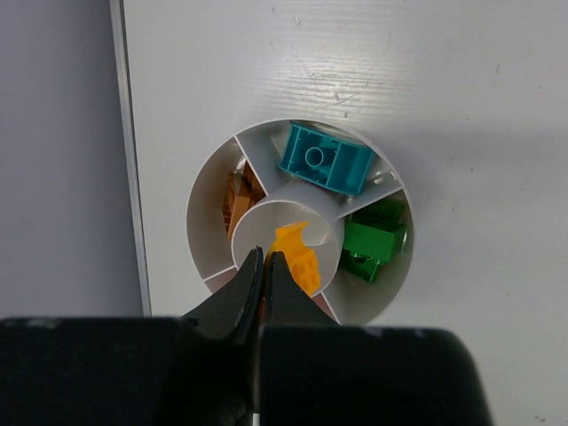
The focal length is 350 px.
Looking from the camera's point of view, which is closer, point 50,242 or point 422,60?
point 422,60

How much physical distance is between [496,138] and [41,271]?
0.388 m

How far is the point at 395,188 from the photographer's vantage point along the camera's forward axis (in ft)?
0.639

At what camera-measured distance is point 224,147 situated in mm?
218

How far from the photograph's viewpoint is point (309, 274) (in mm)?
163

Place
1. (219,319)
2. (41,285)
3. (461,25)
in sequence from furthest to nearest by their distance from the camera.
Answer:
(41,285), (461,25), (219,319)

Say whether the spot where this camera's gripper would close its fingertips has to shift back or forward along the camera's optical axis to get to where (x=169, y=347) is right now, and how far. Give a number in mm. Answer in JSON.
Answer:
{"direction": "back", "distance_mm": 117}

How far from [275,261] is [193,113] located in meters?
0.228

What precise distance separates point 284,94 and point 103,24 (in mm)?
191

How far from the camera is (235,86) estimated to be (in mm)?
296

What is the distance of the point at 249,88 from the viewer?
0.294 m

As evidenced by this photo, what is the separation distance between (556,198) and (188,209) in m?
0.271

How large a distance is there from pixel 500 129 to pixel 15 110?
372mm

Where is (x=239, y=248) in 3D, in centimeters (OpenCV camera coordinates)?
(-2.5, 1.9, 20.3)

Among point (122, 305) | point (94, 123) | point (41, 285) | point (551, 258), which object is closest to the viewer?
point (551, 258)

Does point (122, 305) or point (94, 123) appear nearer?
point (94, 123)

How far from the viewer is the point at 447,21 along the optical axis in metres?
0.247

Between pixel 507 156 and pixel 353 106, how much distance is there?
12.2 cm

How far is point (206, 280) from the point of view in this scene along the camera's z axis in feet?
0.792

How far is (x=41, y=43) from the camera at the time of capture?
28.3 cm

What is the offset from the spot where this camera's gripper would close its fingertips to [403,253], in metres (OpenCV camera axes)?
(0.083, 0.007, 0.072)

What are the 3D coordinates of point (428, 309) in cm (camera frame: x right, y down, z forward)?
(12.9, 8.4, 30.7)

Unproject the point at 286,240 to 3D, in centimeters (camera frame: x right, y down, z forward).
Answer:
(0.2, 1.1, 15.9)

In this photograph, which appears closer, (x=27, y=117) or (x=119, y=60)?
(x=27, y=117)

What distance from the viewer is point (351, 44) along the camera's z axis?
26.6cm

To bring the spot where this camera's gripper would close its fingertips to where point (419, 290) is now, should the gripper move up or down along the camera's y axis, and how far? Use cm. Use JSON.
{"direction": "down", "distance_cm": 4.9}

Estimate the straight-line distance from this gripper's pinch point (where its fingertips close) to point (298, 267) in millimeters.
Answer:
16
